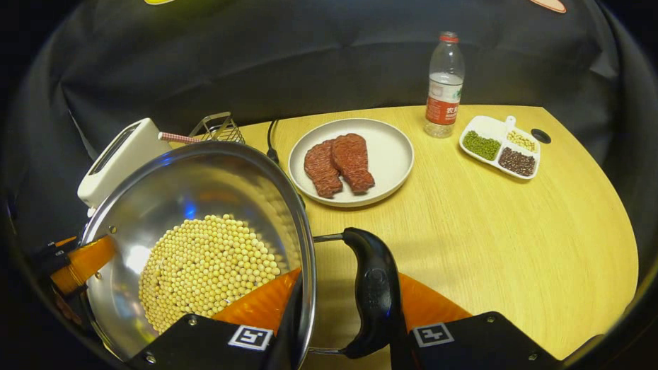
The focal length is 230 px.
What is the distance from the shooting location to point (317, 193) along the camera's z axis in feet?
1.086

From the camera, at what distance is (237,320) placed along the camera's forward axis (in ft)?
0.239

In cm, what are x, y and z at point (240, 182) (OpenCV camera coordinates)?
(-7.7, -0.2, 18.7)

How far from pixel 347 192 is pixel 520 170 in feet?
0.978

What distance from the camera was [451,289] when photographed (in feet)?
0.682

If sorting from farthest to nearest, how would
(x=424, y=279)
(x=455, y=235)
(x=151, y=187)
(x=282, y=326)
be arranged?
(x=455, y=235) > (x=424, y=279) > (x=151, y=187) > (x=282, y=326)

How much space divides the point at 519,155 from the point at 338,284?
15.18 inches

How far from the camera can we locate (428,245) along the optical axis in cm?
25.6

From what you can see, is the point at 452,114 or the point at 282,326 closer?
the point at 282,326

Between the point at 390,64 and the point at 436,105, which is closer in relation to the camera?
the point at 436,105

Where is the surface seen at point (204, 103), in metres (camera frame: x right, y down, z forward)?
(-0.295, -0.213, 0.442)

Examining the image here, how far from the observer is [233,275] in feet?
0.539

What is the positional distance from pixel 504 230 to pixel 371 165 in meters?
0.240

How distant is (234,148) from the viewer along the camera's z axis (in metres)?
0.173

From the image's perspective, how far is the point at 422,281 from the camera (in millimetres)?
226

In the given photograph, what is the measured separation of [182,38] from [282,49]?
23.5 cm

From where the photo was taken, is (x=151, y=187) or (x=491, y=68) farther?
(x=491, y=68)

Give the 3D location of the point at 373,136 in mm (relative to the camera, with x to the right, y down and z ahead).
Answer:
(83, -101, 403)

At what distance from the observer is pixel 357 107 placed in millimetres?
485

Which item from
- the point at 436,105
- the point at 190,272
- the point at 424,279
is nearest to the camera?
the point at 190,272

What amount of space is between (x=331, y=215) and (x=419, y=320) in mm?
246

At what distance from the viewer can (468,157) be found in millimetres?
338

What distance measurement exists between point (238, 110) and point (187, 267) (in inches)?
16.82
